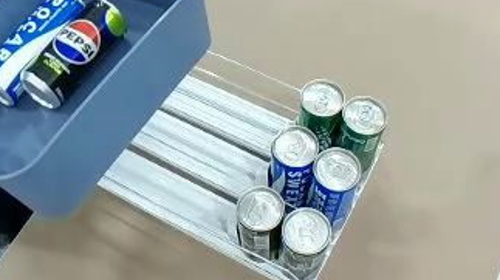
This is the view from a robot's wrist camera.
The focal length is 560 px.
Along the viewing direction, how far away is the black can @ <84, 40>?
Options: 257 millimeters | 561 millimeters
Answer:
561 millimeters
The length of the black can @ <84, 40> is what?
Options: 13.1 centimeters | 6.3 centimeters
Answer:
13.1 centimeters
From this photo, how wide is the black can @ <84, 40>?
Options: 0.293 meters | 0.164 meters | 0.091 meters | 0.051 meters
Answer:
0.051 meters
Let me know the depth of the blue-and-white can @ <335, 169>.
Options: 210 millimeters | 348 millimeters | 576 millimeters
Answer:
576 millimeters
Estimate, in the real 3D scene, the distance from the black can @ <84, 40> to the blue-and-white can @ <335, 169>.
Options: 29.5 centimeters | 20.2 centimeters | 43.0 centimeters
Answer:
29.5 centimeters
